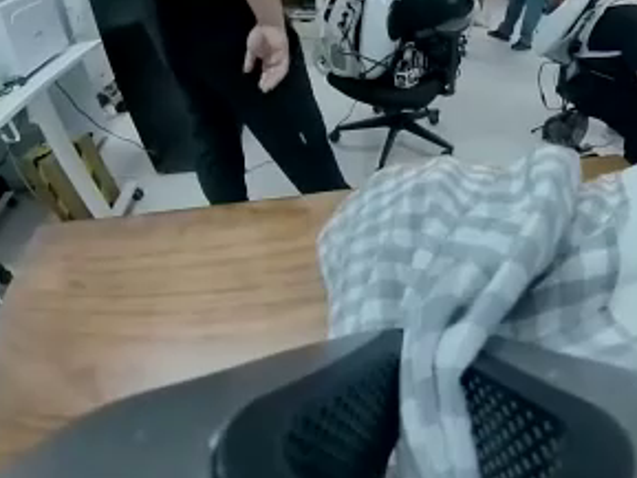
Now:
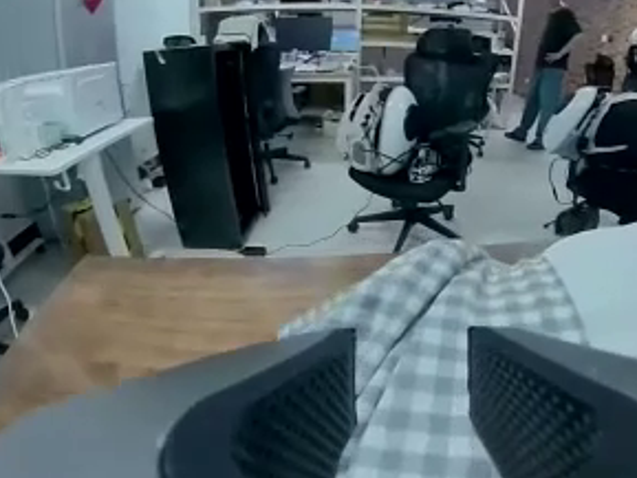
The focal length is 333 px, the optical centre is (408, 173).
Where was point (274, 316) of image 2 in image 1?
[271, 276]
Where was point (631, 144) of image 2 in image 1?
[625, 51]
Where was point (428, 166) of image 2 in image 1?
[415, 69]
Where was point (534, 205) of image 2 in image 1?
[521, 110]
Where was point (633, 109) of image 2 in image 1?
[630, 14]
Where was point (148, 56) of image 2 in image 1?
out of view
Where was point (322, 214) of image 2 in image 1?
hidden
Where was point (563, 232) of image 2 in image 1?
[550, 138]
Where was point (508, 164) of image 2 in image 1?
[492, 64]
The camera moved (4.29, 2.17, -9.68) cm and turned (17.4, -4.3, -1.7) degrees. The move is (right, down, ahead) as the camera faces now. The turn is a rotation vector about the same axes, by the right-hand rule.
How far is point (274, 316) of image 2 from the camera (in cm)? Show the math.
Match in image 1: (271, 276)
Lens distortion: too large to triangulate
Depth ≈ 38.1 cm
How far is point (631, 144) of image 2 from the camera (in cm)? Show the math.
Match in image 1: (625, 51)
Lens distortion: too large to triangulate
Depth ≈ 137.9 cm
